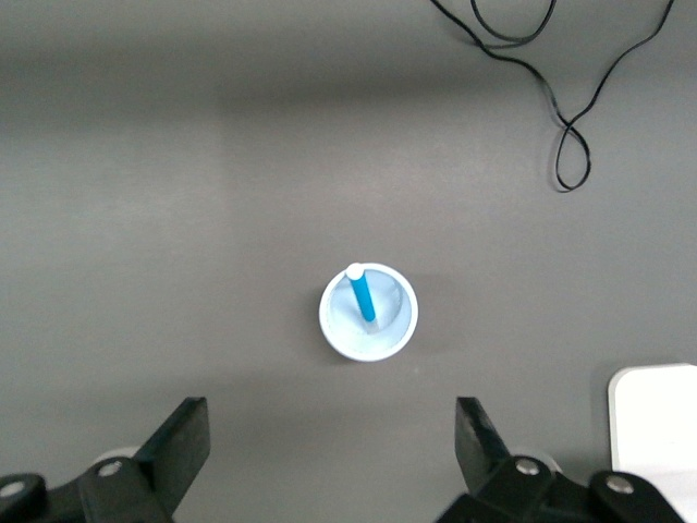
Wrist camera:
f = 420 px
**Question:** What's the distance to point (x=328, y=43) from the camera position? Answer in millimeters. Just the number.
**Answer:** 480

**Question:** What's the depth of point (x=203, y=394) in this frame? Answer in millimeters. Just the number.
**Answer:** 489

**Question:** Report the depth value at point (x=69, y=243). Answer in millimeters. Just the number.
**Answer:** 480

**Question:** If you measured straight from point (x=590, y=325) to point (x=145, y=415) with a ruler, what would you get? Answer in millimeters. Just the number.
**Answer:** 535

